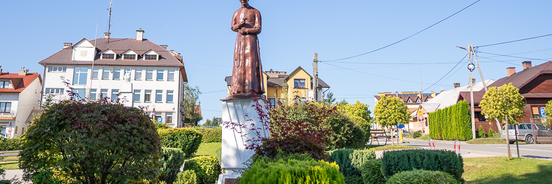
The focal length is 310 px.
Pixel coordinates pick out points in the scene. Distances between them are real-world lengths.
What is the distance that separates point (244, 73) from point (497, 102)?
1577 centimetres

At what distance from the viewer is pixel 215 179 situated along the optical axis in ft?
29.2

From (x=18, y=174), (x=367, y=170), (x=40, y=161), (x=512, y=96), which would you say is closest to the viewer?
(x=40, y=161)

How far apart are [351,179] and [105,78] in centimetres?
3484

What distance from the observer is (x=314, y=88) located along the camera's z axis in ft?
62.9

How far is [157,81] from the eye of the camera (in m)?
36.1

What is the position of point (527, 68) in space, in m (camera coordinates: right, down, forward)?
(31.68, -3.02, 43.36)

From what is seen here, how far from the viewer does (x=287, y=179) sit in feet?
11.4

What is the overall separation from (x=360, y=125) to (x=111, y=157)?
56.2 feet

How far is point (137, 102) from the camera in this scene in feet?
116

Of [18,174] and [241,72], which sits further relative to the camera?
[18,174]

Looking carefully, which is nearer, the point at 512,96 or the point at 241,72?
the point at 241,72

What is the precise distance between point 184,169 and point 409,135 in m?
52.4

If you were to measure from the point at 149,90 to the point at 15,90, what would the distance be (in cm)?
1580

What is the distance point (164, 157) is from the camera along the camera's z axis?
26.7 ft

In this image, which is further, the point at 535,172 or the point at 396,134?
the point at 396,134

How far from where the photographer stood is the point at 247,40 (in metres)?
8.33

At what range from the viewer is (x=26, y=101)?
35.6 meters

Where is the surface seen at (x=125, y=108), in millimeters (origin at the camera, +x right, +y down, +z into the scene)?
(-2378, 266, 4692)

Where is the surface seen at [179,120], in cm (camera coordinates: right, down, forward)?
(-1167, 347, 3641)

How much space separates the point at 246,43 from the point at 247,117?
6.89 ft

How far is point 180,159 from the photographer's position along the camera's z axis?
849 cm

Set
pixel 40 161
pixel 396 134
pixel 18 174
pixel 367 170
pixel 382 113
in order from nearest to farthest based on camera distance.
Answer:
1. pixel 40 161
2. pixel 367 170
3. pixel 18 174
4. pixel 382 113
5. pixel 396 134
